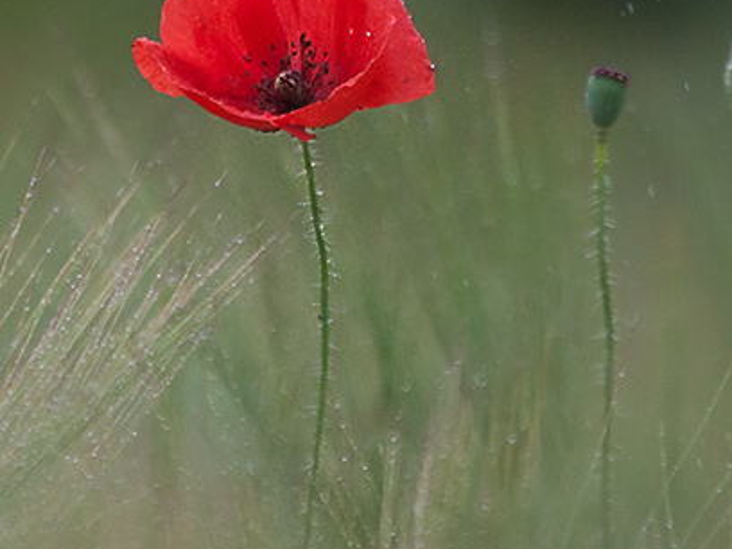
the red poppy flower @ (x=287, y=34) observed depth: 56.4 centimetres
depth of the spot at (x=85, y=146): 62.1 centimetres
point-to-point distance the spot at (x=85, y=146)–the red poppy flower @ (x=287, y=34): 8.2 centimetres
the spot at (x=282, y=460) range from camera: 51.2 centimetres
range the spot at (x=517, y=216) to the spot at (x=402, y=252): 2.7 centimetres
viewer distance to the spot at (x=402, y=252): 57.9 centimetres
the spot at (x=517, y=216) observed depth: 58.1 centimetres
